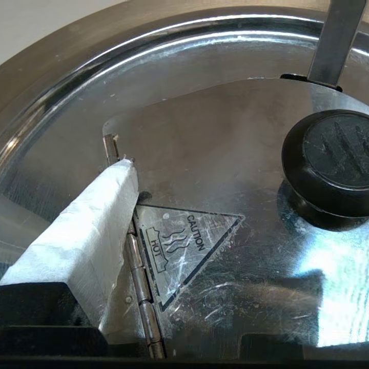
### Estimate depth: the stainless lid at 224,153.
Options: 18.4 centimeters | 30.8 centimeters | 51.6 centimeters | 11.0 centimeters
11.0 centimeters

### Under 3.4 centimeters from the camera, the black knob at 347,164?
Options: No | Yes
No

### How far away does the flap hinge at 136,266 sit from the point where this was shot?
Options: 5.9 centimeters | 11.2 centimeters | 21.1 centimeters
11.2 centimeters

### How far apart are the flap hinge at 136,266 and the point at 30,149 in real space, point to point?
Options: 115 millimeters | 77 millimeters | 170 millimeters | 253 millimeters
77 millimeters

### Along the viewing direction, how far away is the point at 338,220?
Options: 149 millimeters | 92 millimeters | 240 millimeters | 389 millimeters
92 millimeters

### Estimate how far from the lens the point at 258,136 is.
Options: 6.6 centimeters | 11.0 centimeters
11.0 centimeters

